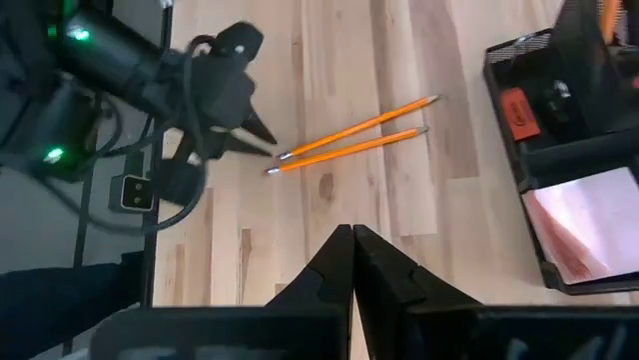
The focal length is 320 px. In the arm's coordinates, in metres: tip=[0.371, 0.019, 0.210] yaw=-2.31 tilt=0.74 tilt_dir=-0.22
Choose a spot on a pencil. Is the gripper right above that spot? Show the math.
Pencil: at (406, 134)
Where the gripper would land: (432, 257)
Error right in the image ≈ -0.015 m
Error up in the image ≈ 0.120 m
Image right, in the arm's axes = (cos(yaw), sin(yaw)) = (cos(-2.31), sin(-2.31)) = (-0.674, -0.739)
Image up, in the arm's axes = (-sin(yaw), cos(yaw)) = (0.739, -0.674)
Move = error right × image right + error up × image up = -0.015 × (-0.674, -0.739) + 0.120 × (0.739, -0.674) = (0.099, -0.070) m
New position = tip + move = (0.371, 0.019) + (0.099, -0.070) = (0.470, -0.051) m
Length of the move = √(0.099² + (-0.070)²) = 0.121 m
Lined up (within 0.02 m)? 0.121 ≥ 0.02, so no
